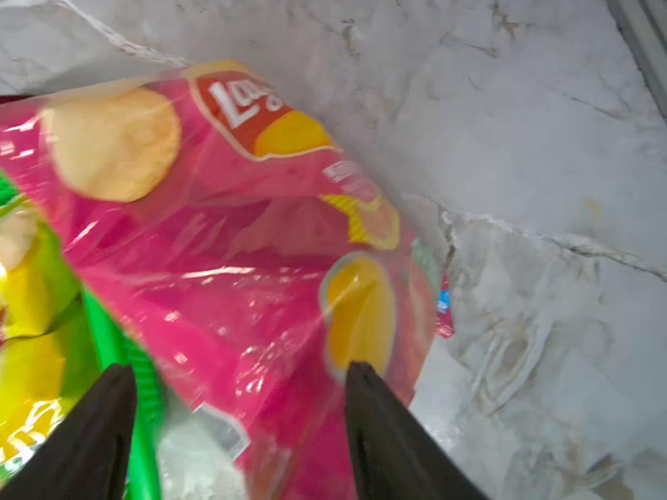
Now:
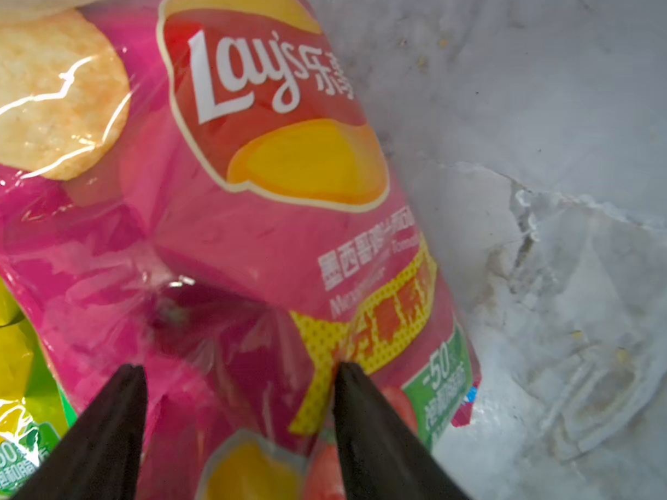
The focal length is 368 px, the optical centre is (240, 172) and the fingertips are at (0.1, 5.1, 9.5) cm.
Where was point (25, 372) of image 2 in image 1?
[58, 376]
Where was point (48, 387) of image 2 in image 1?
[80, 385]
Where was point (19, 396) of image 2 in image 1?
[54, 397]
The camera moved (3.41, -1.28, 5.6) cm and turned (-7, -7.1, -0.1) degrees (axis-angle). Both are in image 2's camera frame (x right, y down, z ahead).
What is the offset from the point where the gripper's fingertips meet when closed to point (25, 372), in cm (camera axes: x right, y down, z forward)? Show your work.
In image 1: (58, 376)
Lens distortion: small
With the camera's turn undone = (58, 376) rotated by (7, 7.1, 0.1) degrees = (120, 312)
Parallax in x = 120 - 25 = 95 px
Pixels from centre = 120 - 240 = -120 px
Depth = (focal length * move right - pixels from centre * move ahead) / parallax = (368 * 3.41 - (-120) * 5.6) / 95 = (1254.88 - (-672)) / 95 = 1926.88 / 95 = 20.3 cm
Right of the camera ≈ -11.9 cm
Down from the camera ≈ 10.4 cm
Offset = (right, down, depth) - fingertips = (-11.9, 10.4, 20.3) - (0.1, 5.1, 9.5) = (-12.0, 5.3, 10.8) cm
Would the fingertips close on that exact spot? no
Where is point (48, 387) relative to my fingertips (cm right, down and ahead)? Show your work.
In image 1: (80, 385)
Lens distortion: small
With the camera's turn undone = (80, 385) rotated by (7, 7.1, 0.1) degrees = (139, 321)
Parallax in x = 139 - 48 = 91 px
Pixels from centre = 139 - 240 = -101 px
Depth = (focal length * move right - pixels from centre * move ahead) / parallax = (368 * 3.41 - (-101) * 5.6) / 91 = (1254.88 - (-565.6)) / 91 = 1820.48 / 91 = 20.0 cm
Right of the camera ≈ -10.4 cm
Down from the camera ≈ 10.9 cm
Offset = (right, down, depth) - fingertips = (-10.4, 10.9, 20.0) - (0.1, 5.1, 9.5) = (-10.5, 5.8, 10.5) cm
Would the fingertips close on that exact spot? no
